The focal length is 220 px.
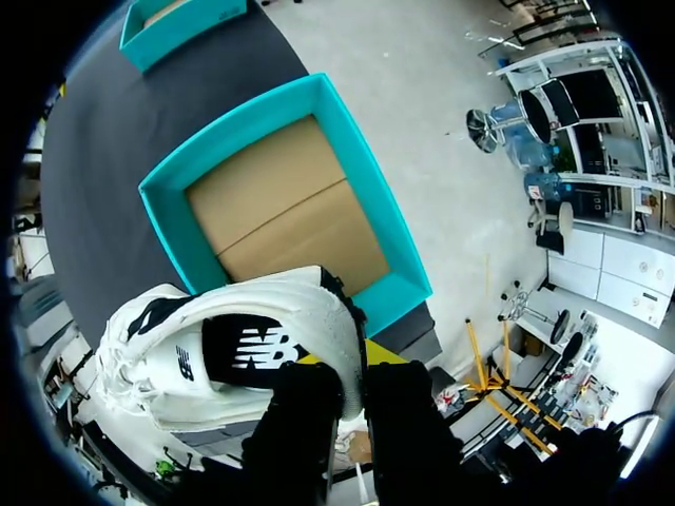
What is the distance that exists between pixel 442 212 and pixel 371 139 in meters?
0.66

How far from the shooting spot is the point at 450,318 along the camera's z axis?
1.60m

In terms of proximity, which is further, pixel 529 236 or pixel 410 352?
pixel 529 236

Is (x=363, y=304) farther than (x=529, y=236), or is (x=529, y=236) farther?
(x=529, y=236)

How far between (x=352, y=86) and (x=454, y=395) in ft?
7.33

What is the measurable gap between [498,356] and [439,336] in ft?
3.36

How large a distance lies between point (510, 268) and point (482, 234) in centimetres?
58.8

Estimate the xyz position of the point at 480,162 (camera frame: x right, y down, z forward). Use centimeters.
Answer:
(97.2, -74.6, 139.4)

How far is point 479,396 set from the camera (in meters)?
1.38

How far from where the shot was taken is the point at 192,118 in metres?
0.28

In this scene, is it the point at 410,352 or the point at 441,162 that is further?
the point at 441,162

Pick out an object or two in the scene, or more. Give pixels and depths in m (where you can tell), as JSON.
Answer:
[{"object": "teal shoebox", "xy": [174, 201], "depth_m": 0.265}, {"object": "white sneaker", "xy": [244, 337]}]

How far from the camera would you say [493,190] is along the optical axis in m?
1.48

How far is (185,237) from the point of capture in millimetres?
266

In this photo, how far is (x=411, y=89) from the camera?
113.6 cm

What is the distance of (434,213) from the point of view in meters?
1.37

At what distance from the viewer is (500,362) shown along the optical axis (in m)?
1.84

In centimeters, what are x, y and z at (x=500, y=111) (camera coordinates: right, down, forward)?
(118.8, -120.7, 120.2)
